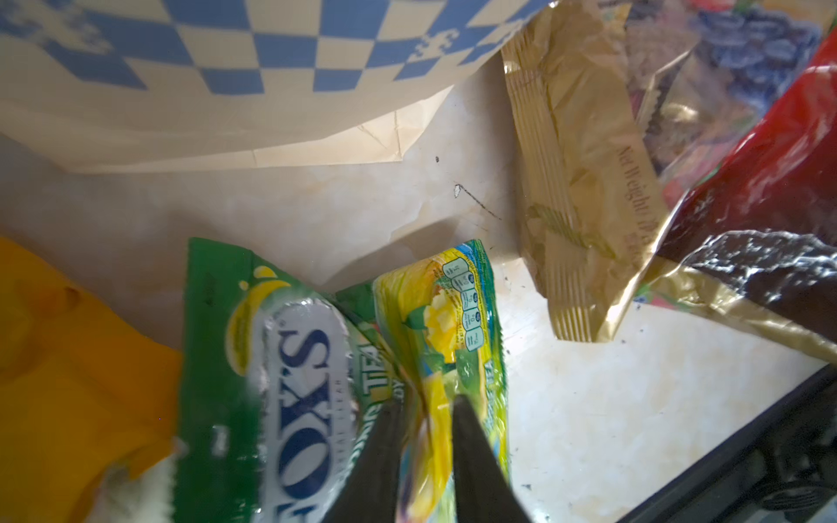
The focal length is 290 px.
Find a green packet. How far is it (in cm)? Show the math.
Position in the image: (297, 360)
Endpoints: (182, 380), (505, 383)
Span in the image = √((505 - 182)² + (383 - 380)²) = 323 px
Physical span ≈ 12.4 cm
Depth = focal length · physical span / span in the image = 290 · 12.4 / 323 = 11.1 cm
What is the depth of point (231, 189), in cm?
14.5
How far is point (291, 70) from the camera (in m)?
0.07
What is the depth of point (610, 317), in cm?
11.5
